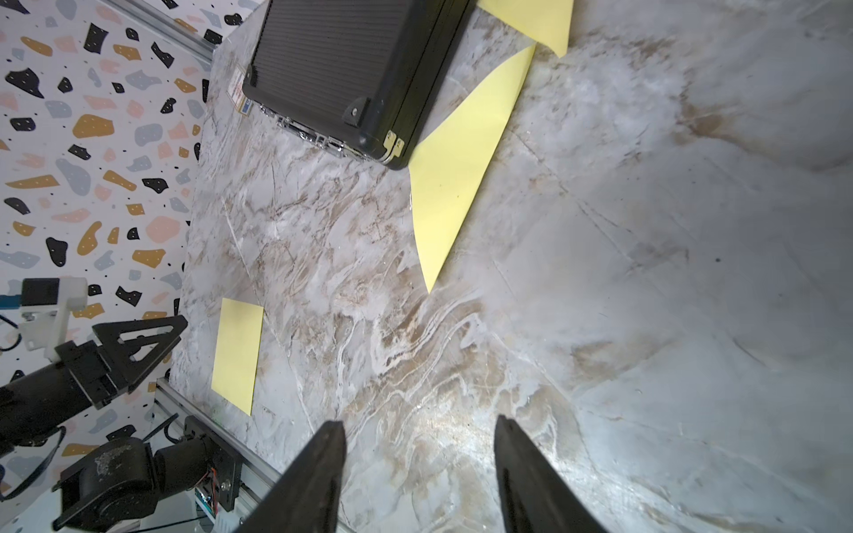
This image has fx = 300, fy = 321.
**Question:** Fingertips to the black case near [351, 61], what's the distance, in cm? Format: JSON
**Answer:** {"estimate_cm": 30}

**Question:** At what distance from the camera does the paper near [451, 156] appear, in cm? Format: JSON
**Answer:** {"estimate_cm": 26}

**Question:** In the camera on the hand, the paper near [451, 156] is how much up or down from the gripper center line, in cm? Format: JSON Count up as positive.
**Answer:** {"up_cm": 5}

